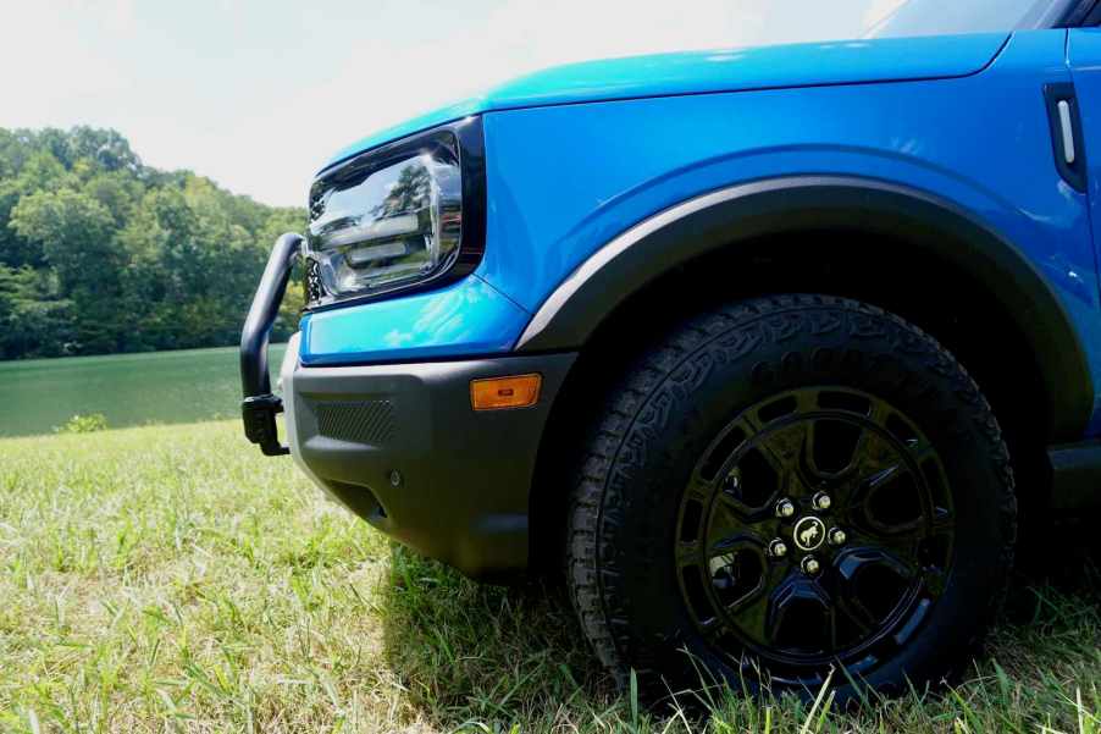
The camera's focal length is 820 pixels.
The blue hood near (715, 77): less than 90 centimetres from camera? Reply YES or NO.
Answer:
NO
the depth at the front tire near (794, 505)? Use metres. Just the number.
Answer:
1.328
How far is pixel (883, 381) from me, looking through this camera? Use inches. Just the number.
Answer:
51.9
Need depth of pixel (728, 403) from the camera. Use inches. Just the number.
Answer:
50.4
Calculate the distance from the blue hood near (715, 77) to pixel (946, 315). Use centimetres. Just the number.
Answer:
63.0
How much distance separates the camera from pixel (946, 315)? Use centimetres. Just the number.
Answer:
150.1
